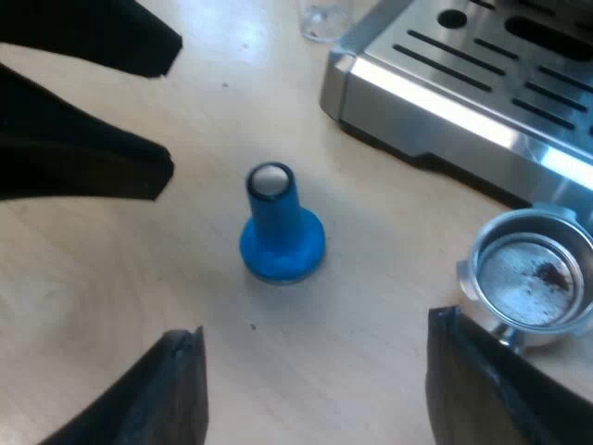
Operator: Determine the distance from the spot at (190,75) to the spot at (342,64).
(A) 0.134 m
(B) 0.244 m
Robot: (A) 0.134 m
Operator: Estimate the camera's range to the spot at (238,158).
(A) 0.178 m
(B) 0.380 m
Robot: (B) 0.380 m
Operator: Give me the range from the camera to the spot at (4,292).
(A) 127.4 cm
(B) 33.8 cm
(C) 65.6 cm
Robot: (B) 33.8 cm
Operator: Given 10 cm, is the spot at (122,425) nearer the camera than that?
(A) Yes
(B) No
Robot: (A) Yes
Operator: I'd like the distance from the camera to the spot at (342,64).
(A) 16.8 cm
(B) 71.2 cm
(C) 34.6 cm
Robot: (C) 34.6 cm
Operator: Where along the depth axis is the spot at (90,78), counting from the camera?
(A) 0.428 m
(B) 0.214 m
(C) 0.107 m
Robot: (A) 0.428 m
